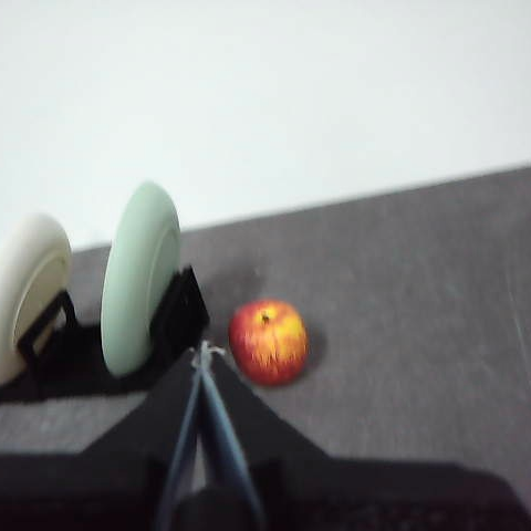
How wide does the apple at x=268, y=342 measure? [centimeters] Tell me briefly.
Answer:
The apple at x=268, y=342 measures 6.9 centimetres across.
